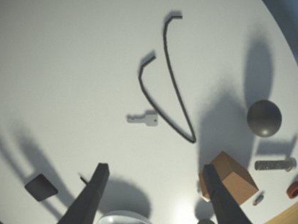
Input: quick check: the ball seen at (x=264, y=118) or the plug seen at (x=258, y=200) closer to cam?
Output: the ball
Input: So how far away from us is the key seen at (x=146, y=120) in this picture? Report lengths in inches.
Output: 9.6in
Input: Let me check the distance from the box seen at (x=232, y=178) to the plug seen at (x=258, y=200). Report lengths in inches.
Output: 7.2in
Input: What's the z-distance of the bolt seen at (x=276, y=165) from the camera? Report lengths in inches.
Output: 8.8in
Input: What's the spatial distance between the key seen at (x=146, y=120) and the ball seen at (x=264, y=118)? Report lengths in inches.
Output: 6.7in
